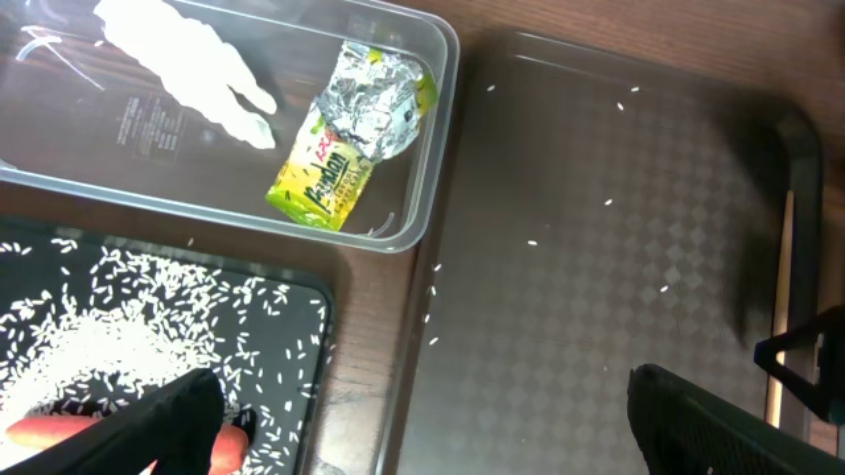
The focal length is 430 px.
Relative to the camera, the black tray at (597,264) sits at a depth of 12.5 inches.
To line the gripper up with the black tray at (597,264), it needs to move 5.0 inches to the right.
